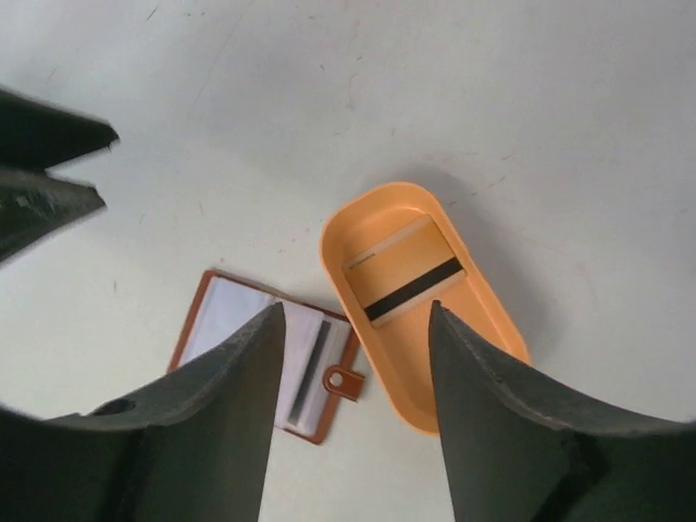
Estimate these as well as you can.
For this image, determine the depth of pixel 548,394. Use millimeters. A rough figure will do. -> 79 millimeters
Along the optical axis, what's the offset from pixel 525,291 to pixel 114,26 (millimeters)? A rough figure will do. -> 184 millimeters
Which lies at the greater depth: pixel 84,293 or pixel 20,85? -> Pixel 20,85
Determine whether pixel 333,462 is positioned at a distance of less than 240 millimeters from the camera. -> Nope
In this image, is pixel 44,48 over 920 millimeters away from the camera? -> Nope
